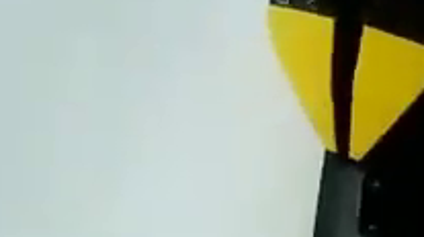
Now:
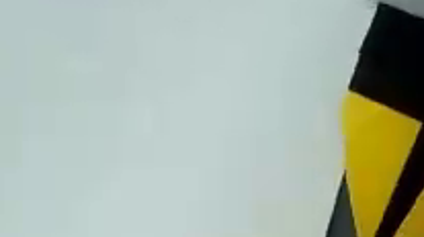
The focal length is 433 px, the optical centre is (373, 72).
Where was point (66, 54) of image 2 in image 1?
[45, 98]
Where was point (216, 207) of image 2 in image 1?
[210, 212]
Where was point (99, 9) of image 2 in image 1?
[65, 42]
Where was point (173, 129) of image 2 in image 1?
[155, 144]
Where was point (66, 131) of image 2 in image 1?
[62, 176]
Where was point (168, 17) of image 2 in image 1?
[130, 28]
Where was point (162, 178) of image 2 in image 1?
[156, 196]
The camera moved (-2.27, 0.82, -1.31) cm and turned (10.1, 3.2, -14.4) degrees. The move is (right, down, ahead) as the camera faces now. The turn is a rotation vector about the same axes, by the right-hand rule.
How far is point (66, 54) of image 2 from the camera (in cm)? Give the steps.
Same point in image 1: (45, 98)
Lens distortion: too large to triangulate
Depth by eye ≈ 16.6 cm
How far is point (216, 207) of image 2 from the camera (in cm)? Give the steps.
Same point in image 1: (210, 212)
Lens distortion: too large to triangulate
Depth by eye ≈ 13.7 cm
